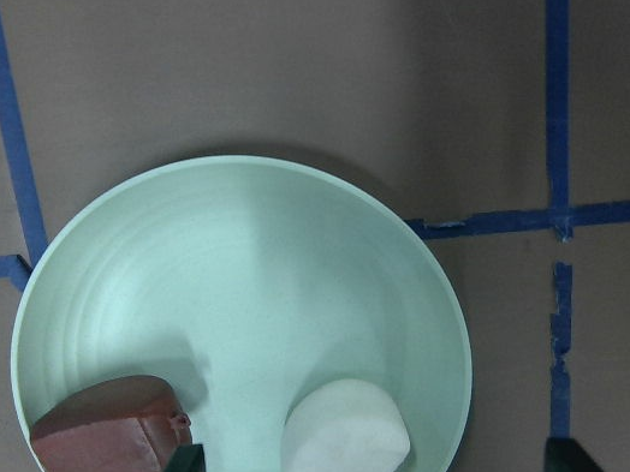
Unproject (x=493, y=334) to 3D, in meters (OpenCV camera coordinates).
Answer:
(0.086, 0.047, 0.265)

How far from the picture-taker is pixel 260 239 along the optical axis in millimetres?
252

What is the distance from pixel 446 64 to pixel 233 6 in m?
0.093

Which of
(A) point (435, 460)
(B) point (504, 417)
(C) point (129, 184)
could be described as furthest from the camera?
(B) point (504, 417)

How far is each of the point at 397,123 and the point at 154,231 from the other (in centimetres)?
11.7

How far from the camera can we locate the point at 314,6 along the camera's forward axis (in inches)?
9.35

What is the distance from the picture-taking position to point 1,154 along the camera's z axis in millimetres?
249

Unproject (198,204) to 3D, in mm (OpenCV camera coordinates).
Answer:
(-50, -13, 244)

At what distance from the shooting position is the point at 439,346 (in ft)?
0.811

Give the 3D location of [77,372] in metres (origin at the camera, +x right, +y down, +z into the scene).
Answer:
(-0.110, 0.063, 0.258)

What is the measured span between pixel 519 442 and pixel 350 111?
18.4 cm

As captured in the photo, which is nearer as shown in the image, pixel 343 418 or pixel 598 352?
pixel 343 418

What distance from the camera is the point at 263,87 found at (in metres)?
0.244

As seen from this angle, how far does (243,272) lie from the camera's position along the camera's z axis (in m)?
0.255

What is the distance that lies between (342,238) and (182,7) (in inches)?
4.64

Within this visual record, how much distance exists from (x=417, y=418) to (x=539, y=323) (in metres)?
0.074

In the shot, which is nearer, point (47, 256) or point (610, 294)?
point (47, 256)

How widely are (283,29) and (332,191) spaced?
72 millimetres

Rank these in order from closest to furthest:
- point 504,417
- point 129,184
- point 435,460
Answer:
point 129,184, point 435,460, point 504,417

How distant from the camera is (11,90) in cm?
24.4

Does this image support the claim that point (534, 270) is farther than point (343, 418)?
Yes

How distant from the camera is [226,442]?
0.270 m

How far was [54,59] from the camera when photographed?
0.241 metres
